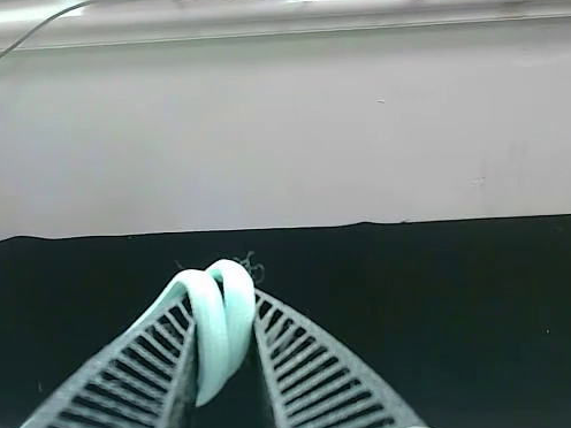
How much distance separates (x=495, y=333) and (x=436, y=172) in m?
0.168

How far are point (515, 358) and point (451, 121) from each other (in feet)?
0.720

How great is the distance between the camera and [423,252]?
55.9 cm

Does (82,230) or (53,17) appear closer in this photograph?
(53,17)

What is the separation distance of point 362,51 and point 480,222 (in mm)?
243

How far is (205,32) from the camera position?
436 millimetres

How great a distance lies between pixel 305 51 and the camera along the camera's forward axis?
1.503ft

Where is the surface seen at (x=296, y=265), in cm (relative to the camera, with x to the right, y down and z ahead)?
(1.2, 5.5, 56.3)

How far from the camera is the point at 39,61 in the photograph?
0.453m

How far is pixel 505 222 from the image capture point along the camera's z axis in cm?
58.1

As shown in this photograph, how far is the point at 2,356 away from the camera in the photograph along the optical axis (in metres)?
0.510

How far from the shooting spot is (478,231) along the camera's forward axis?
573 mm

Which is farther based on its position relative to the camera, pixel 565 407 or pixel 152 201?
pixel 152 201

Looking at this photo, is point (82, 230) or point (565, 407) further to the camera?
point (82, 230)

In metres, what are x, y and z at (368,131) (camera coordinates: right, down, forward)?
(0.082, -0.081, 0.517)

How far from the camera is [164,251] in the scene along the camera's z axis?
0.602m

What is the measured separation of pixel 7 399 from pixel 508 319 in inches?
18.17

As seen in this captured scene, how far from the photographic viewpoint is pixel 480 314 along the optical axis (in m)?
0.492

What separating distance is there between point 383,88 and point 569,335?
0.880ft

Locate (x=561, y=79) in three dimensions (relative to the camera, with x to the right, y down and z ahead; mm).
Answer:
(245, -120, 483)

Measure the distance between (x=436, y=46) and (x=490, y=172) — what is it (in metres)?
0.157
